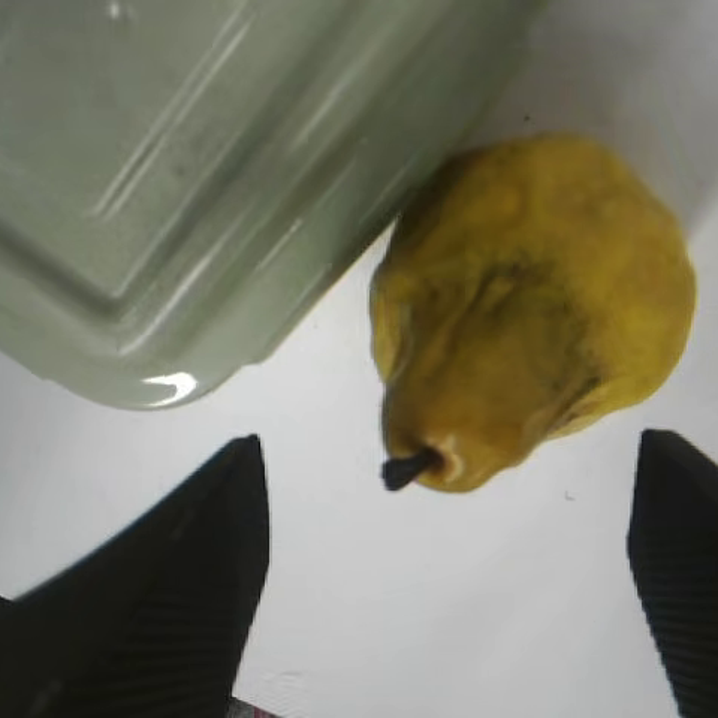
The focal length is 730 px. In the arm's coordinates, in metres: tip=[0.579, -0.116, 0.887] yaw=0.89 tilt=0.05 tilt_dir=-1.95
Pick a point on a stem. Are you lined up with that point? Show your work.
Stem: pixel (407, 470)
Going straight down, the gripper lands at: (449, 461)
Offset right in the image ~ -0.007 m
Offset up in the image ~ 0.001 m
Image right, in the arm's axes = (cos(yaw), sin(yaw)) = (cos(0.89), sin(0.89)) = (0.629, 0.777)
Image up, in the arm's axes = (-sin(yaw), cos(yaw)) = (-0.777, 0.629)
Move = offset right * image right + offset up * image up = -0.007 * (0.629, 0.777) + 0.001 * (-0.777, 0.629) = (-0.005, -0.005) m
Target = tip + move = (0.579, -0.116) + (-0.005, -0.005) = (0.574, -0.121) m
Length of the move = sqrt((-0.005)**2 + (-0.005)**2) = 0.007 m
Lined up (within 0.02 m)? 0.007 < 0.02, so yes
